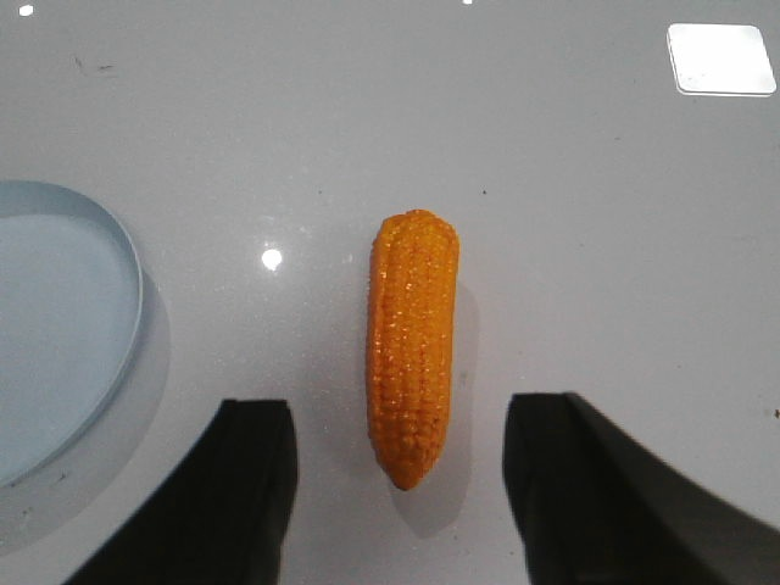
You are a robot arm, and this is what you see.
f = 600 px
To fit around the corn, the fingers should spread 3.8 centimetres.
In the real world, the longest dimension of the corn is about 13.3 centimetres.
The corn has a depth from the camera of 29.1 centimetres.
